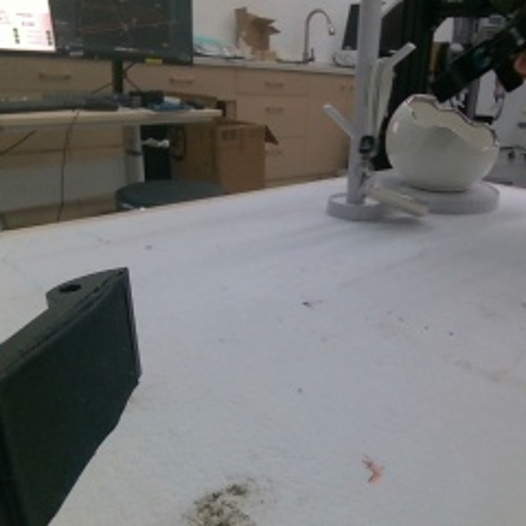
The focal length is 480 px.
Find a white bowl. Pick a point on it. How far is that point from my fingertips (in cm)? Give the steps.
Where the fingertips would meet: pixel (356, 294), depth ≈ 11.4 cm
White bowl: pixel (443, 147), depth ≈ 53.0 cm
Ahead = object depth - fingertip depth = 53.0 - 11.4 = 41.6 cm
Right of the fingertips ≈ 13.3 cm
Down from the fingertips ≈ -13.6 cm
Total distance = √(ahead² + right² + down²) = √(41.6² + 13.3² + (-13.6)²) = 45.7 cm
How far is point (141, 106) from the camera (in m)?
1.59
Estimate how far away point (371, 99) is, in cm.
45.9
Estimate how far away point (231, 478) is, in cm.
16.9
